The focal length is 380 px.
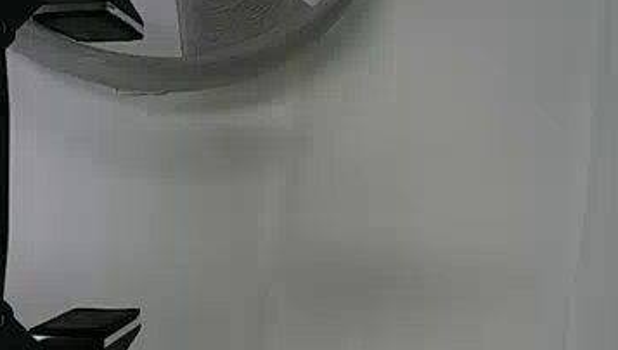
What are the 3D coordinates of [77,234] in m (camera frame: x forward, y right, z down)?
(0.240, -0.147, 0.038)

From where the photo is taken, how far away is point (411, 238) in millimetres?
296

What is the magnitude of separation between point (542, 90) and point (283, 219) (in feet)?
0.86

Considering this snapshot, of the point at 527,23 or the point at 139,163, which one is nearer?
the point at 139,163

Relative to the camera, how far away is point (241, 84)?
26.7 centimetres

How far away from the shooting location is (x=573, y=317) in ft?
1.09

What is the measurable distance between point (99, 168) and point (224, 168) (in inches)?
3.07

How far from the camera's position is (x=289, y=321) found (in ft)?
0.89

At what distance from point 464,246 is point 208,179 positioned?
0.698ft

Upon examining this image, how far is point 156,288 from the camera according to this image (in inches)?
9.86

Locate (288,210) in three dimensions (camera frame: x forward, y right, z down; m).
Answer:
(0.273, -0.015, 0.026)

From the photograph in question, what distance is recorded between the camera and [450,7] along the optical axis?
0.31 metres

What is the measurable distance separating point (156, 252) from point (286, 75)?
0.15 m

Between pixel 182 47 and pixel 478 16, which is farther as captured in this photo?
pixel 478 16

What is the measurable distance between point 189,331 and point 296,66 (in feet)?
0.66

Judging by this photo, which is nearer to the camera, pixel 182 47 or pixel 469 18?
pixel 182 47

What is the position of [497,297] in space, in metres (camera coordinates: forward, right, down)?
(0.314, 0.162, 0.105)

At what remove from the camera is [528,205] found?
323mm

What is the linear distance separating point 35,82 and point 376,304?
278 millimetres

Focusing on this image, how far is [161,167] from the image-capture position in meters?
0.25

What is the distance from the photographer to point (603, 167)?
0.34 metres
